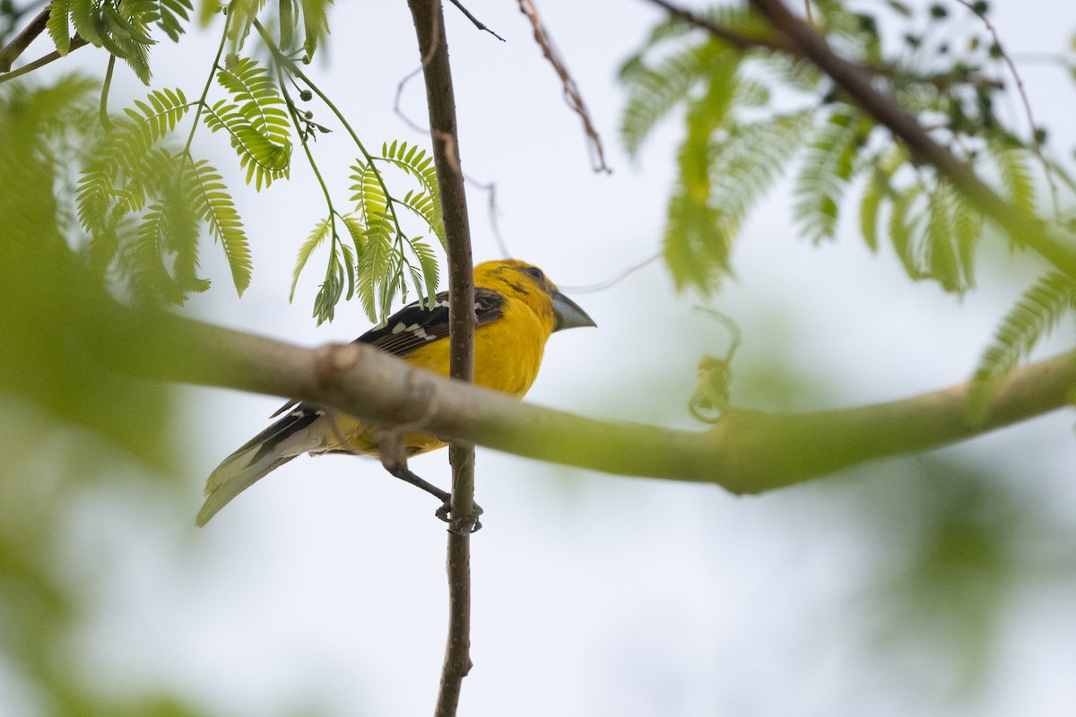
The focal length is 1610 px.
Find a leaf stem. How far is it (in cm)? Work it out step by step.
Location: (206, 87)
Opposite edges: (187, 158), (230, 14)
Size in pixels = sqrt((230 - 187)^2 + (158 - 14)^2) = 150 px
Physical size: about 5.5 cm
Distance = focal length * physical size / size in pixels = 1610 * 5.5 / 150 = 59.0 cm
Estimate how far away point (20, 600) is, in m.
0.393
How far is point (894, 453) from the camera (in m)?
0.421
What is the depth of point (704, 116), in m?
0.466
